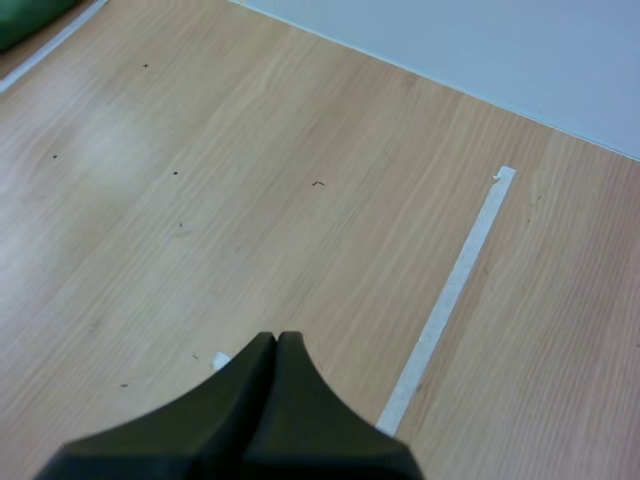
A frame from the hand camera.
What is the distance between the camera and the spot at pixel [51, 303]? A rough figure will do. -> approx. 0.27m
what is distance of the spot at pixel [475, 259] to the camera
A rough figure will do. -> approx. 0.28m
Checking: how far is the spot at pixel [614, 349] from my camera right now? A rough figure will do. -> approx. 0.25m
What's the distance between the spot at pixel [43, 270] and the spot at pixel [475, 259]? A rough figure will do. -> approx. 0.31m
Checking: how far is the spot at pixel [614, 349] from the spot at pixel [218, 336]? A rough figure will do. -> approx. 0.26m
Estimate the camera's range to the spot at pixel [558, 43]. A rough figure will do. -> approx. 0.35m
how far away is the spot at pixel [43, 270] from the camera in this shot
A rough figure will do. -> approx. 0.28m
